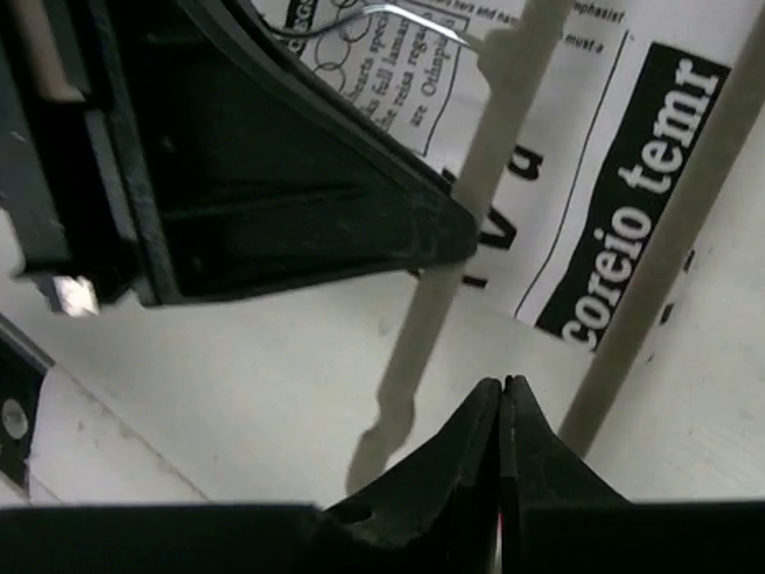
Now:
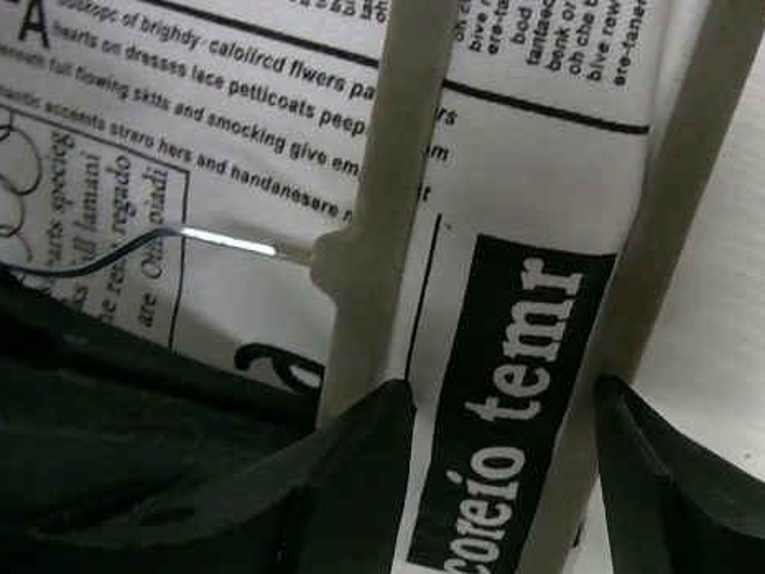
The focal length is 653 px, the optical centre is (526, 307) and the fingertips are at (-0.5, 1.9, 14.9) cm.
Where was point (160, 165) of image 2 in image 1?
[451, 16]
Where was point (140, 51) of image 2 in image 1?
out of view
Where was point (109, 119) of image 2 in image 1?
out of view
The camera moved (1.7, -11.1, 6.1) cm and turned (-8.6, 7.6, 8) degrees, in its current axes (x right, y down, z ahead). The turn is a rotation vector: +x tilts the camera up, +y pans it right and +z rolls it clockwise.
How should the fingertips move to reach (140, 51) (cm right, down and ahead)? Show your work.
In image 1: out of view, so can't triangulate
Depth ≈ 14.9 cm
Right of the camera = (x - centre x) * depth / focal length = (140 - 526) * 14.9 / 653 = -8.8 cm
Down from the camera = (y - centre y) * depth / focal length = (51 - 307) * 14.9 / 653 = -5.8 cm
From the fingertips = (right, down, depth) - fingertips = (-8.8, -5.8, 14.9) - (-0.5, 1.9, 14.9) = (-8.3, -7.7, 0.0) cm
Between the fingers? no
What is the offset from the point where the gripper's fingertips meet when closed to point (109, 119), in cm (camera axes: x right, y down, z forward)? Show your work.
In image 1: out of view, so can't triangulate
Depth ≈ 15.7 cm
Right of the camera ≈ -10.2 cm
Down from the camera ≈ -4.6 cm
From the fingertips = (right, down, depth) - fingertips = (-10.2, -4.6, 15.7) - (-0.5, 1.9, 14.9) = (-9.7, -6.5, 0.8) cm
Between the fingers? no
